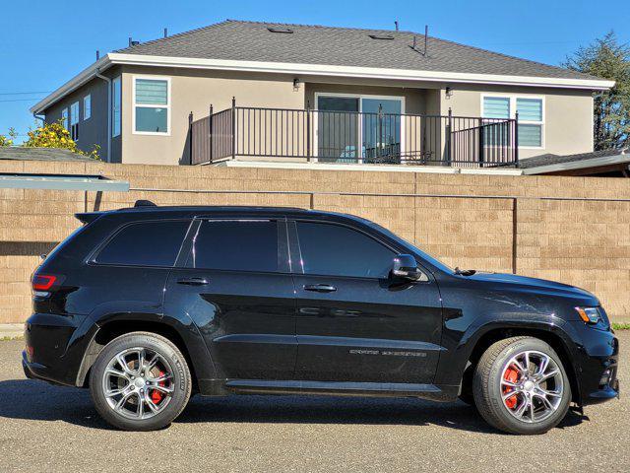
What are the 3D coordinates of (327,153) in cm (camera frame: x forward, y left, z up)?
(2205, -32, 215)

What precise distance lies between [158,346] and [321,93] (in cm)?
1624

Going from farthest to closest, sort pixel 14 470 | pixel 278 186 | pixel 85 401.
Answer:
pixel 278 186, pixel 85 401, pixel 14 470

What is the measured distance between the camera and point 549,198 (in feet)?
47.0

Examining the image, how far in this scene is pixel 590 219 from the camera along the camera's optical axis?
1448 centimetres

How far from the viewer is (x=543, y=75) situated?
75.0ft

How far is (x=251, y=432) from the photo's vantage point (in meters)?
6.70

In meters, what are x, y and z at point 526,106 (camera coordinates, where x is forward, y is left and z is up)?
(22.97, -5.69, 3.49)

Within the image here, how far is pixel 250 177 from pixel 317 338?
690cm

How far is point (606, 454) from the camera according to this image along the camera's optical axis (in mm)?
6090

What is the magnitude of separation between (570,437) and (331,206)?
7342 millimetres

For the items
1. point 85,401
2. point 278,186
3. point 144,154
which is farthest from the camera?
point 144,154

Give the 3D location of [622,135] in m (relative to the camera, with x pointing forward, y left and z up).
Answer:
(41.19, -14.87, 4.88)

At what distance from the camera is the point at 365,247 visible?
694 cm

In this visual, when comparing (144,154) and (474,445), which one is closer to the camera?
(474,445)

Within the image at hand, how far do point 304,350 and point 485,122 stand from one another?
53.4 feet

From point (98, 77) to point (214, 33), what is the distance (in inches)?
137

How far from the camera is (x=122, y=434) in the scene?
6594 millimetres

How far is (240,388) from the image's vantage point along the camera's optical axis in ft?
22.0

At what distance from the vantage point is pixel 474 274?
733 centimetres

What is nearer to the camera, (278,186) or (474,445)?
(474,445)

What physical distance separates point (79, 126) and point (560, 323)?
68.4 ft

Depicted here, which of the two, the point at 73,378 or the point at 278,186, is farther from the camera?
the point at 278,186
